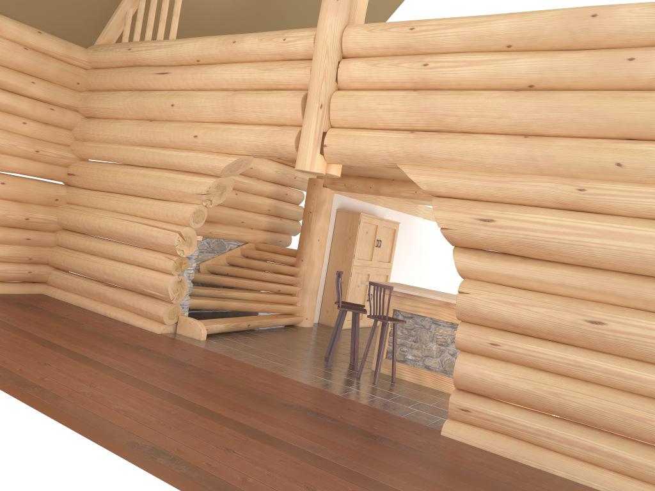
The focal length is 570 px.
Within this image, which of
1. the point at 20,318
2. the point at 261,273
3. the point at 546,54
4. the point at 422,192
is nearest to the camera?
the point at 546,54

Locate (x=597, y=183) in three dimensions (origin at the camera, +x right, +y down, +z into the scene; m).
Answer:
(2.56, -0.59, 5.38)

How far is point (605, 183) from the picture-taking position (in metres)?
5.34

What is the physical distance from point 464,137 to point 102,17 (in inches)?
276

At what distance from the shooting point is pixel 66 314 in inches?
339

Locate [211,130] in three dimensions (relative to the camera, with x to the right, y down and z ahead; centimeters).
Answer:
(-167, -165, 814)

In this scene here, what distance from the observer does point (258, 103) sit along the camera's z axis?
25.2ft

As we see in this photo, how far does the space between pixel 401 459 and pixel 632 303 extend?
2548 mm

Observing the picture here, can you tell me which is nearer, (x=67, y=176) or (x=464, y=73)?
(x=464, y=73)

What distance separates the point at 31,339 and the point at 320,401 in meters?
3.61

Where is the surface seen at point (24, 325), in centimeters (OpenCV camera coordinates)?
(-404, 106, 756)

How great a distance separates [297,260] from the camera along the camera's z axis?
36.7 feet

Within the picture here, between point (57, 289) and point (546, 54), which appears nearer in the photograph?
point (546, 54)

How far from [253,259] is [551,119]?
6992mm

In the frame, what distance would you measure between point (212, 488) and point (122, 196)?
6.53m

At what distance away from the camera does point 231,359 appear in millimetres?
7549

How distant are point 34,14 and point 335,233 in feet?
21.5

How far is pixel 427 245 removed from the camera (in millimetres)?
16003

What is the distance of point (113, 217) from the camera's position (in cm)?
914

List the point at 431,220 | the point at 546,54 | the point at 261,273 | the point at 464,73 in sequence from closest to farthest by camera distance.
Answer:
the point at 546,54 < the point at 464,73 < the point at 261,273 < the point at 431,220

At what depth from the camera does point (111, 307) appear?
29.7 feet

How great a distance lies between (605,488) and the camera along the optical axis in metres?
5.01

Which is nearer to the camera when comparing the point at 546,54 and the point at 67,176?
the point at 546,54
